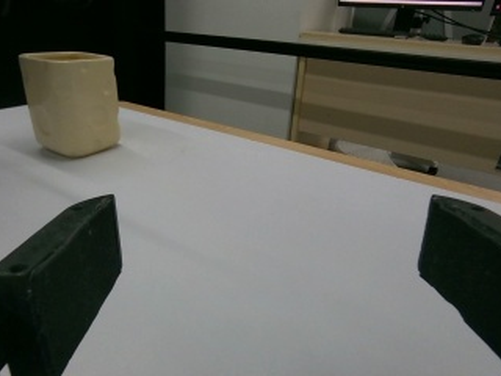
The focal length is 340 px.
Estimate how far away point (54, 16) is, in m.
1.145
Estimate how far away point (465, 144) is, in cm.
126.7
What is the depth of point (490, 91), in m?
1.155
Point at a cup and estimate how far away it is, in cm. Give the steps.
Location: (71, 101)
Edges: (28, 107), (117, 99)
Span in pixels = √((117 − 28)² + (107 − 99)²) = 89 px
Actual span ≈ 9.8 cm
Distance from the camera = focal length × actual span / span in pixels = 340 × 9.8 / 89 = 37.4 cm
